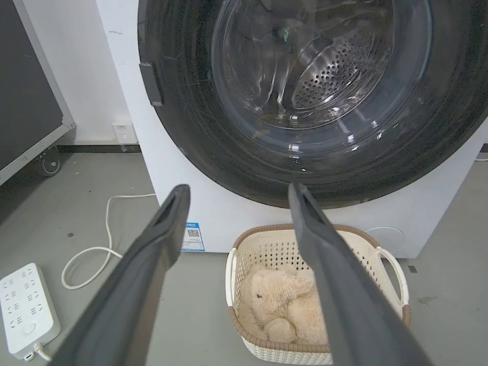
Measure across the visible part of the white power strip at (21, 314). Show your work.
Physical size ≈ 11.5 cm
Opposite edges: (2, 318), (54, 308)
Apparent size = √((54 − 2)² + (318 − 308)²) = 53 px
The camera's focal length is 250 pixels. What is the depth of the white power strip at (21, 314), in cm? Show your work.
Distance from the camera = focal length × physical size ÷ apparent size = 250 × 11.5 ÷ 53 = 54.2 cm
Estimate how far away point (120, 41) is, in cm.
35.5
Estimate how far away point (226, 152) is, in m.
0.426
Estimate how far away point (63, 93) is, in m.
1.002
